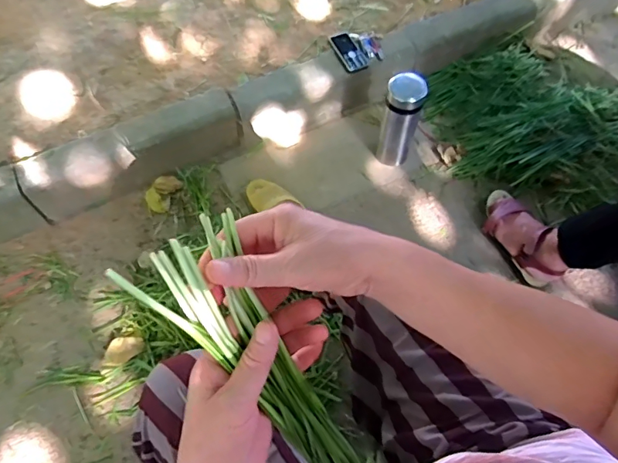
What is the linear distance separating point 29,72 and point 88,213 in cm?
42.4

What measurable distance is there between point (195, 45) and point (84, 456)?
3.370 feet

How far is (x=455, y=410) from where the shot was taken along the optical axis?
484mm

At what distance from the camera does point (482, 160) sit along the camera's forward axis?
3.754 ft

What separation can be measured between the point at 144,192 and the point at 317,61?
1.784 ft

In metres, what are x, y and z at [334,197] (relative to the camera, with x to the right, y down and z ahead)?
(0.062, -0.085, 1.122)

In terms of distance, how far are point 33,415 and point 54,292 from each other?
26.0 cm

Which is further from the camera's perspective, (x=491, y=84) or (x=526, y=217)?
(x=491, y=84)

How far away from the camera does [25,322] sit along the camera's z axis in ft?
3.179

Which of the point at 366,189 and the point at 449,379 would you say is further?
the point at 366,189

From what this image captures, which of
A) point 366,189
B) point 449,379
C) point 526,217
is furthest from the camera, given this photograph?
point 366,189

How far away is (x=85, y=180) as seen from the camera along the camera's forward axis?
1.006 m

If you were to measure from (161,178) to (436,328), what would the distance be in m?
0.912

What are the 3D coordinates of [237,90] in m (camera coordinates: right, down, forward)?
(-0.175, -0.344, 1.099)

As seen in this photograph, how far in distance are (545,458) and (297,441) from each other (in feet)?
0.750

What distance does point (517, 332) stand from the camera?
13.59 inches

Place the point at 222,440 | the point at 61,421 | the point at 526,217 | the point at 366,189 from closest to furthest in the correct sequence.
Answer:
the point at 222,440 < the point at 61,421 < the point at 526,217 < the point at 366,189

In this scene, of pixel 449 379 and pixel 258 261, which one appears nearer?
pixel 258 261

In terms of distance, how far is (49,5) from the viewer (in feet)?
4.264

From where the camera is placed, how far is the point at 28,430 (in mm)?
855

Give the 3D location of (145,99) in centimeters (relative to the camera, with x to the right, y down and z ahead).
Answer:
(-41.7, -33.6, 114.0)

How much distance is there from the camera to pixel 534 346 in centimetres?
34.6

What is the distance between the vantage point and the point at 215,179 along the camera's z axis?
1138 millimetres
